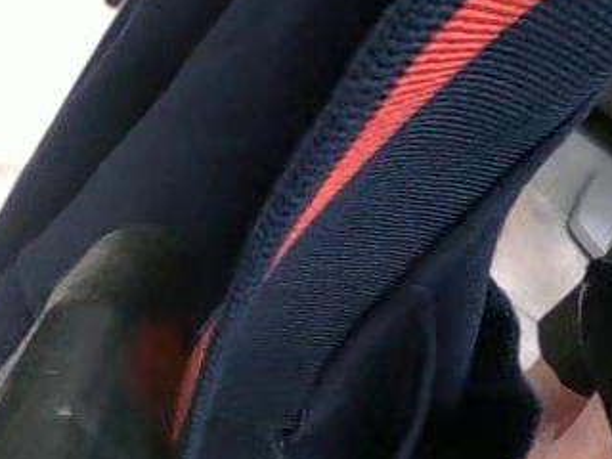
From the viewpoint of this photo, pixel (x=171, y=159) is 10.4 centimeters away.
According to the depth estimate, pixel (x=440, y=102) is 7.1 centimeters from the camera.
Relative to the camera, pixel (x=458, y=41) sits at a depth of 6.4 centimeters.
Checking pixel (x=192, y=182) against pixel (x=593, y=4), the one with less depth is pixel (x=593, y=4).
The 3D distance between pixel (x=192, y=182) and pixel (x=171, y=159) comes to 0.5 centimeters.
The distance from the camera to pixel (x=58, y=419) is 6.2 centimeters.
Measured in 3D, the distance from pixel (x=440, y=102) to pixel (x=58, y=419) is 4.3 centimeters.
